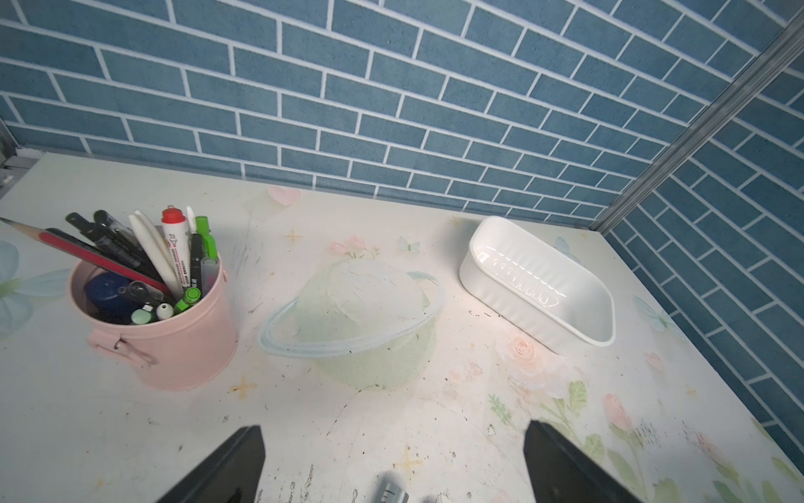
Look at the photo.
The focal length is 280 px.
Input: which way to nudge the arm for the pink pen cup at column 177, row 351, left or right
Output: Left
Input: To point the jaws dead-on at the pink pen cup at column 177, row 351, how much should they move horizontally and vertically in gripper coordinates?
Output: 176 mm left, 71 mm down
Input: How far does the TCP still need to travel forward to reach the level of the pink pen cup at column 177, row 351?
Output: About 115 mm
